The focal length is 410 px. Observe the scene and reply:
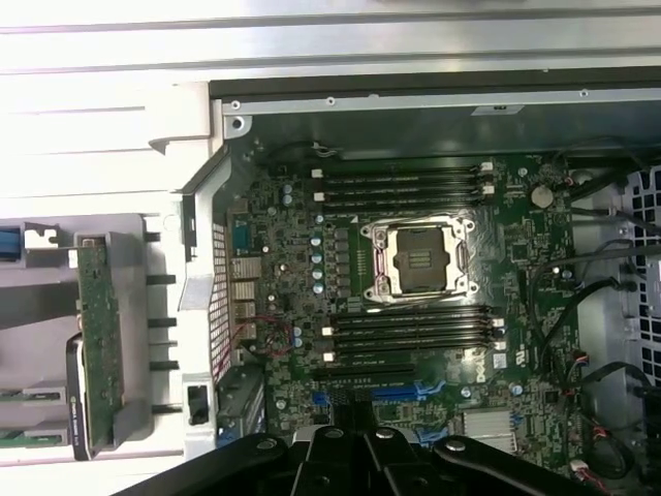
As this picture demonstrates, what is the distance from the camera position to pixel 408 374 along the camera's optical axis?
0.360 m

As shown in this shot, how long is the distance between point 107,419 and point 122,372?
0.046 meters

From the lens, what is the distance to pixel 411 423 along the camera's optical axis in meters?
0.360

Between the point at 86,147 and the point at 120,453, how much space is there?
28.6 centimetres

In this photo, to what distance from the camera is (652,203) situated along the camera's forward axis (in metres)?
0.348

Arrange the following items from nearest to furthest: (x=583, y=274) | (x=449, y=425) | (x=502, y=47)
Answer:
(x=583, y=274) → (x=449, y=425) → (x=502, y=47)

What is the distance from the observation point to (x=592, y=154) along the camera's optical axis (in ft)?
1.190

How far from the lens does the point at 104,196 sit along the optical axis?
1.235ft

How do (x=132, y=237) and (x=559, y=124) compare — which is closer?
(x=559, y=124)

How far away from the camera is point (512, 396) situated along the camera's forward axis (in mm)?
362

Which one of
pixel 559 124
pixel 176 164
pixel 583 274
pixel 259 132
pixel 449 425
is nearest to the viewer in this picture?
pixel 176 164

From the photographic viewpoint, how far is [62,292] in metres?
0.352

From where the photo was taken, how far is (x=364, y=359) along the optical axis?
359mm

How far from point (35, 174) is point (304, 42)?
281 millimetres

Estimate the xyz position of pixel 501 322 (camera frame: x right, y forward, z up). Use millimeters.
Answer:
(146, 345, -60)

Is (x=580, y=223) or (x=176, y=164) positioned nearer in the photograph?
(x=176, y=164)

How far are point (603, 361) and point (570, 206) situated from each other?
149 millimetres

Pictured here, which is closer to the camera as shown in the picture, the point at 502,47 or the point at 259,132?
the point at 259,132

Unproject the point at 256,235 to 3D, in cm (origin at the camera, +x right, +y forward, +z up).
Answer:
(-6.4, 36.0, 1.6)

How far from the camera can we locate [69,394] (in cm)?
29.1

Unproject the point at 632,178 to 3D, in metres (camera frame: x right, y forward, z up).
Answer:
(0.277, 0.368, 0.068)

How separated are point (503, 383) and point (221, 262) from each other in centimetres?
26.7

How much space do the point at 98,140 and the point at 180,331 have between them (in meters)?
0.264
